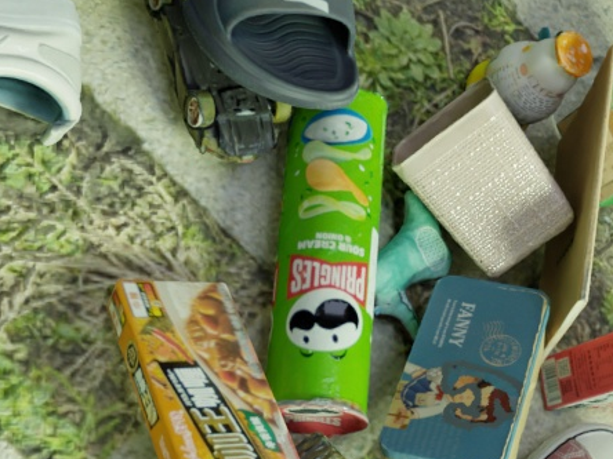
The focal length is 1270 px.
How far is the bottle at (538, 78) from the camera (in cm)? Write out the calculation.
Opposite edges: (580, 34), (511, 113)
Actual size across the view ~ 8.1 cm
Size in pixels = sqrt((580 - 511)**2 + (113 - 34)**2) = 105 px
Depth = focal length * actual size / size in pixels = 1270 * 8.1 / 105 = 98.0 cm
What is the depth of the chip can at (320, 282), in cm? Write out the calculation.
Opposite edges: (360, 90), (338, 435)
Actual size across the view ~ 23.3 cm
Size in pixels = sqrt((360 - 338)**2 + (435 - 90)**2) = 346 px
Depth = focal length * actual size / size in pixels = 1270 * 23.3 / 346 = 85.5 cm
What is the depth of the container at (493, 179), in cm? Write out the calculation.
Opposite edges: (433, 115), (537, 248)
Actual size across the view ~ 12.3 cm
Size in pixels = sqrt((537 - 433)**2 + (248 - 115)**2) = 169 px
Depth = focal length * actual size / size in pixels = 1270 * 12.3 / 169 = 92.4 cm
